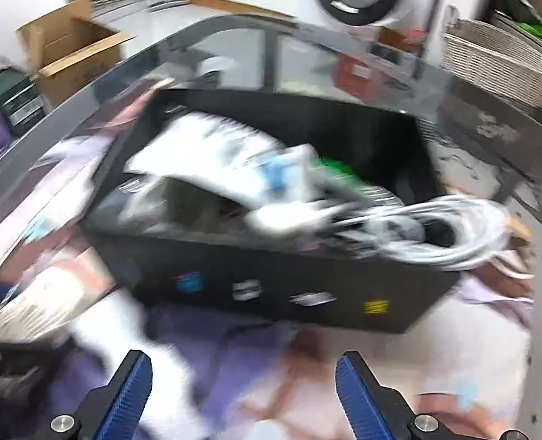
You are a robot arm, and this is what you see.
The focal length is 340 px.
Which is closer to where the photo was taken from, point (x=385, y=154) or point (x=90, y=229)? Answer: Point (x=90, y=229) sits closer.
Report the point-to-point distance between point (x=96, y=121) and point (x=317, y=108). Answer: It's about 22.2 cm.
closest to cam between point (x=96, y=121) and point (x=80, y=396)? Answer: It's point (x=80, y=396).
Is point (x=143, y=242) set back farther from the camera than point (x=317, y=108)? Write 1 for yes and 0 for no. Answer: 0
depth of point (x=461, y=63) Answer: About 81.8 cm.
